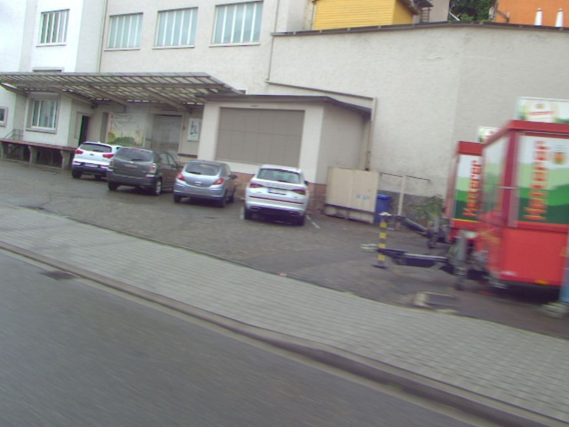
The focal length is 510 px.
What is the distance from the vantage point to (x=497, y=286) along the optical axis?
7.37 meters

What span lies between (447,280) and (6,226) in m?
8.47

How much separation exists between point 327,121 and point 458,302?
13.0 meters

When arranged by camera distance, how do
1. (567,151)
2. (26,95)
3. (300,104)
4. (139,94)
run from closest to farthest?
(567,151) < (300,104) < (139,94) < (26,95)

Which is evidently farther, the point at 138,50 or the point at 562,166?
the point at 138,50

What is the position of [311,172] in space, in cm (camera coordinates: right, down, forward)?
(107, -152, 1926)

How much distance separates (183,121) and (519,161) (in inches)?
962

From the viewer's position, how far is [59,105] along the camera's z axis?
3394cm

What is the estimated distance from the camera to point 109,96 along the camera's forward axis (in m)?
29.9

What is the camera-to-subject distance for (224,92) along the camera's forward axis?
23.0 metres

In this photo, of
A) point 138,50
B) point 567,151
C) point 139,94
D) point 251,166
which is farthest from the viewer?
point 138,50

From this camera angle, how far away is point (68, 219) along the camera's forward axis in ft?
40.4

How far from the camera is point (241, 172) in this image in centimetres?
2154

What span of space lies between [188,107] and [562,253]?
2414 cm

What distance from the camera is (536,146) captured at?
6.70 m

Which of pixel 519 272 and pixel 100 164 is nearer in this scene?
pixel 519 272

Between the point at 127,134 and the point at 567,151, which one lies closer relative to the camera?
the point at 567,151

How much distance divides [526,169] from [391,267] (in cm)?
346

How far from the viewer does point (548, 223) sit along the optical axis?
6.68m

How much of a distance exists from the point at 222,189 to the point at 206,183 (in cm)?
55

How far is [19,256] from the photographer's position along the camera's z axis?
795 centimetres

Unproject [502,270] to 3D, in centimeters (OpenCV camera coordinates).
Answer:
(307, 77, 687)

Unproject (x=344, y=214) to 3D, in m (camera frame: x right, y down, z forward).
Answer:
(2.32, 0.03, 19.22)
